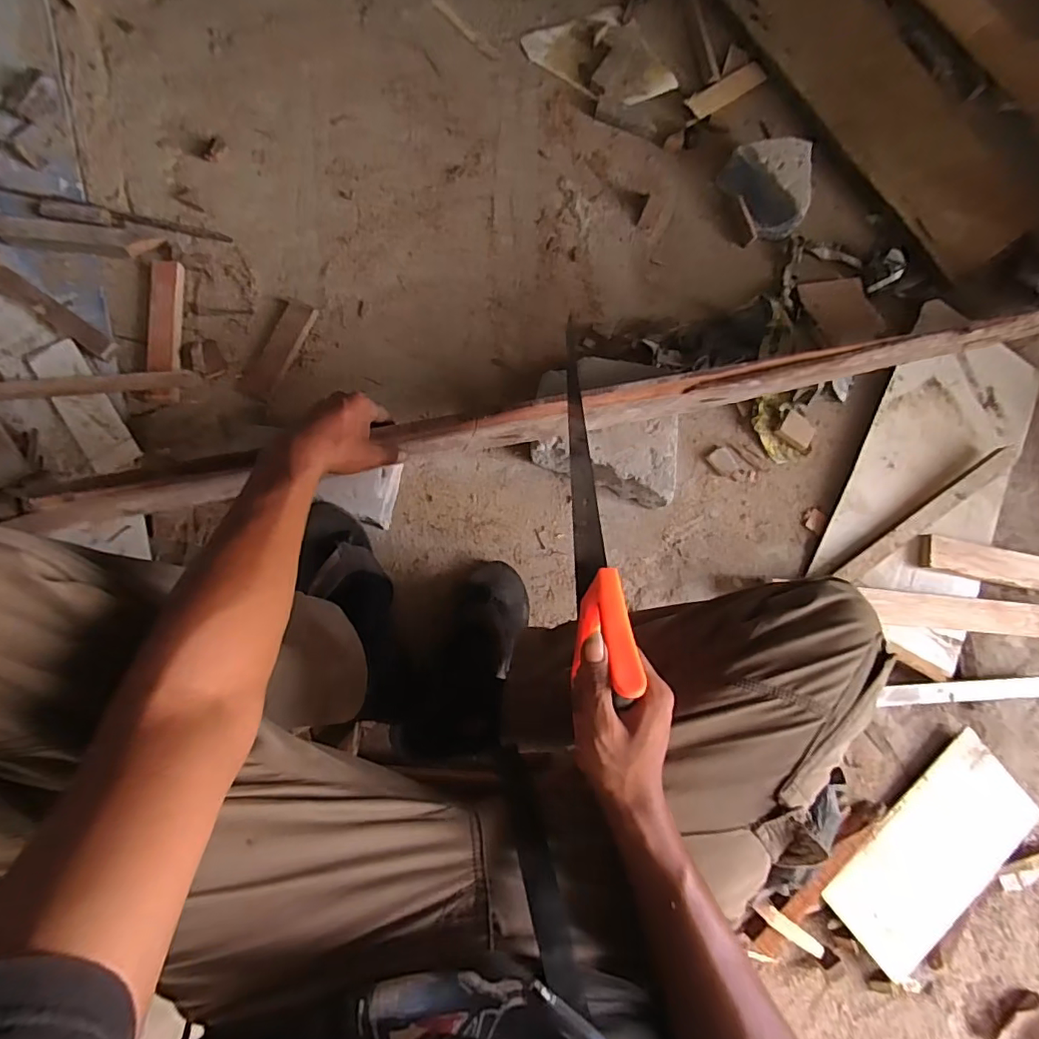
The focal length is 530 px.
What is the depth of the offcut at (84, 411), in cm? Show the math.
Endpoints: (48, 346), (124, 469)
Actual size ≈ 18.8 cm
Size in pixels = √((124 - 48)² + (469 - 346)²) = 145 px
Distance = focal length · actual size / size in pixels = 530 · 18.8 / 145 = 68.7 cm
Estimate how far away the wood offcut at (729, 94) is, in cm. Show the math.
Endpoints: (690, 112), (763, 70)
Actual size ≈ 14.0 cm
Size in pixels = √((763 - 690)² + (112 - 70)²) = 84 px
Distance = focal length · actual size / size in pixels = 530 · 14.0 / 84 = 88.3 cm
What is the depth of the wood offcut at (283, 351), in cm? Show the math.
Endpoints: (307, 304), (248, 396)
Actual size ≈ 15.3 cm
Size in pixels = √((307 - 248)² + (396 - 304)²) = 109 px
Distance = focal length · actual size / size in pixels = 530 · 15.3 / 109 = 74.4 cm
